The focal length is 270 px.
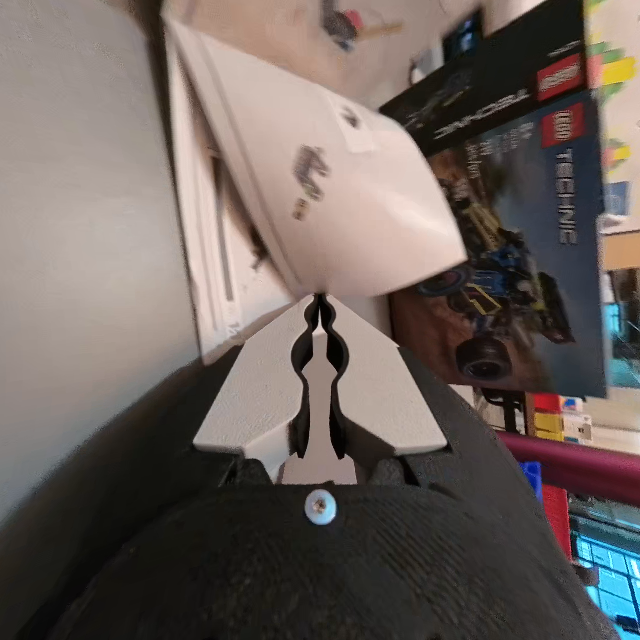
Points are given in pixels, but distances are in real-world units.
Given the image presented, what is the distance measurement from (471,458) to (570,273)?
180 mm

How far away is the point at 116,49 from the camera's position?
97 mm

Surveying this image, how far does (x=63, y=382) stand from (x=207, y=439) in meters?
0.055

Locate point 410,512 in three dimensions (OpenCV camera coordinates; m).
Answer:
(0.017, 0.035, 0.049)

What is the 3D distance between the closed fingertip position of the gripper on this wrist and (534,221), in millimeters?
156

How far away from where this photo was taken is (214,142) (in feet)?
0.400

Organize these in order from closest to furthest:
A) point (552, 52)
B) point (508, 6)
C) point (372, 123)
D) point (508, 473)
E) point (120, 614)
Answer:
point (120, 614) → point (508, 473) → point (372, 123) → point (552, 52) → point (508, 6)

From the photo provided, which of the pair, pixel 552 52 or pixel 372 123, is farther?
pixel 552 52

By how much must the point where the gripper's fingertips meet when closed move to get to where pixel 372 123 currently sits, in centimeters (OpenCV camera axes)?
(2.7, -8.6, -1.6)

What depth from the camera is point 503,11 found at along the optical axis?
9.51 inches

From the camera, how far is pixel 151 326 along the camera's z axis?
101mm

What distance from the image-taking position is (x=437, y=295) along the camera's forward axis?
225 millimetres

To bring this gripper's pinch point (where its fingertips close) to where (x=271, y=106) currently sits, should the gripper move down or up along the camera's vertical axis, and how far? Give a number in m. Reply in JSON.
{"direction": "up", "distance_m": 0.077}

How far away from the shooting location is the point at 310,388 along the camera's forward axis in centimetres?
16.7

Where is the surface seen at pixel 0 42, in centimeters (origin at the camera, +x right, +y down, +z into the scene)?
(-9.0, -7.8, 7.5)

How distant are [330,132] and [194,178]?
0.211 feet

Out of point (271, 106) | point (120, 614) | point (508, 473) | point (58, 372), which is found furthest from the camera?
point (271, 106)

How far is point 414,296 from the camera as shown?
238 mm

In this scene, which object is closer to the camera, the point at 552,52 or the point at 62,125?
the point at 62,125

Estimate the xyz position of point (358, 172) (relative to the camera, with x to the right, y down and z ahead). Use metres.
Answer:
(0.018, -0.068, 0.125)

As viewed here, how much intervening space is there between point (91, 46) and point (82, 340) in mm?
99

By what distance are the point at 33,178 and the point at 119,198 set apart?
2.1 cm

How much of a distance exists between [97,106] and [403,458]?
14.5cm

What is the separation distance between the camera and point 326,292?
14.9 centimetres

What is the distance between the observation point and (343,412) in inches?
2.82

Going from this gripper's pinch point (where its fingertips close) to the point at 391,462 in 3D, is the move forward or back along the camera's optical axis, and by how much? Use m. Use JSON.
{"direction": "back", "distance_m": 0.093}

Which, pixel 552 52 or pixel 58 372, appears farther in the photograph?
pixel 552 52
